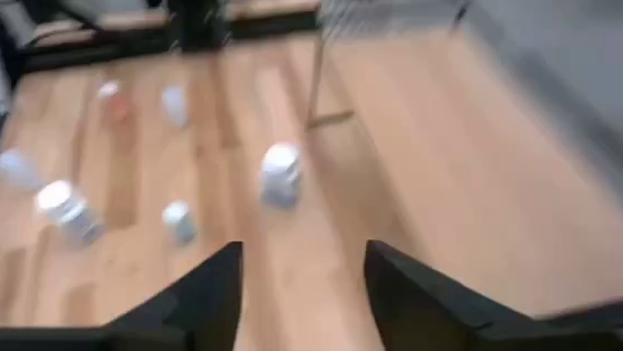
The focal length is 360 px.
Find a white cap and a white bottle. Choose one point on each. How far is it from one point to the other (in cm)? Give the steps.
White cap: at (279, 164), depth ≈ 44.7 cm
White bottle: at (60, 200), depth ≈ 42.6 cm
Gap in the image plane ≈ 26.5 cm
Depth gap = 44.7 - 42.6 = 2.1 cm
Distance = √(gap in the image plane² + depth gap²) = √(26.5² + 2.1²) = 26.6 cm
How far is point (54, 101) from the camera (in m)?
0.663
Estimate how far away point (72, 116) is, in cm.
63.7
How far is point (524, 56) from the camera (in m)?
1.939
